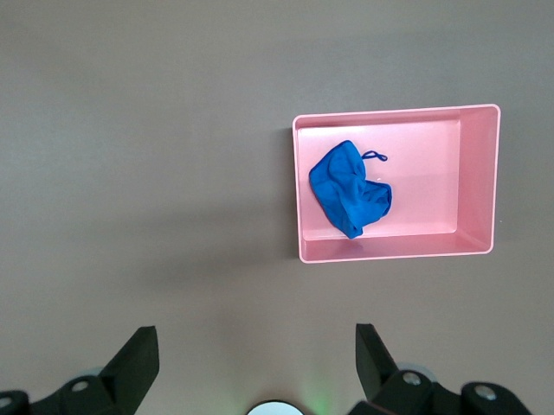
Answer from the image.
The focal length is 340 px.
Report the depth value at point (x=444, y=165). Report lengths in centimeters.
62 cm
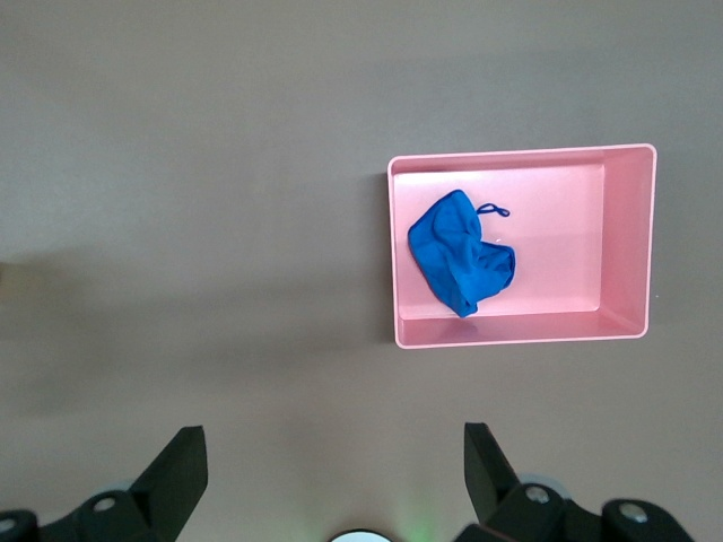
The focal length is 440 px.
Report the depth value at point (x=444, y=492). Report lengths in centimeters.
70 cm
